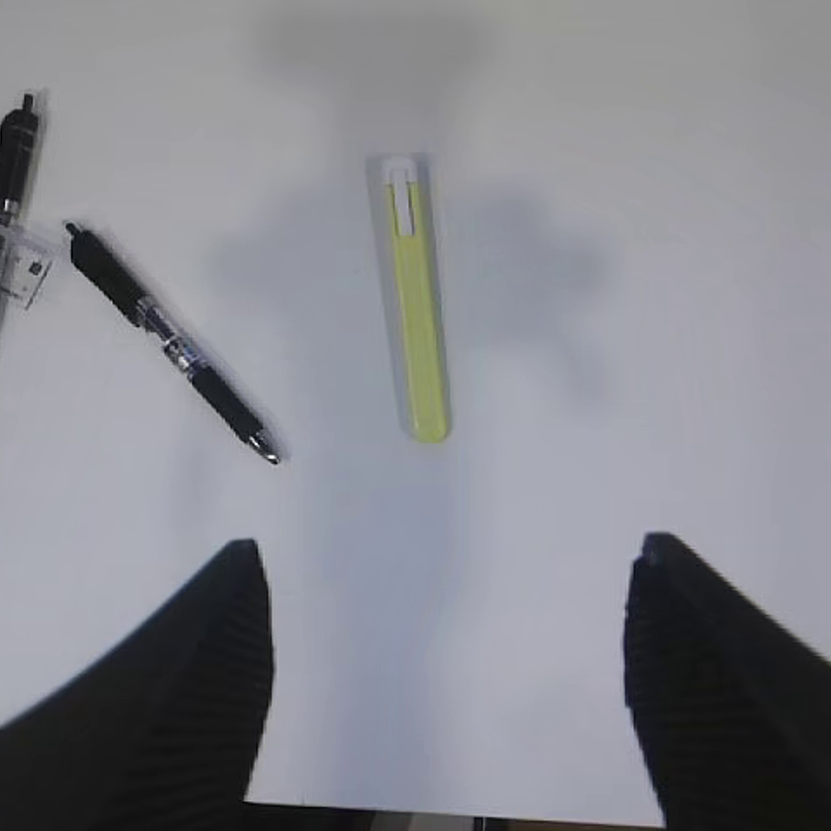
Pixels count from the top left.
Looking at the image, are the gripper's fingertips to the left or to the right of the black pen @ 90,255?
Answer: Right
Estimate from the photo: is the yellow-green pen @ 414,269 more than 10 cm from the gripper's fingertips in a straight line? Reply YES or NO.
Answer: YES
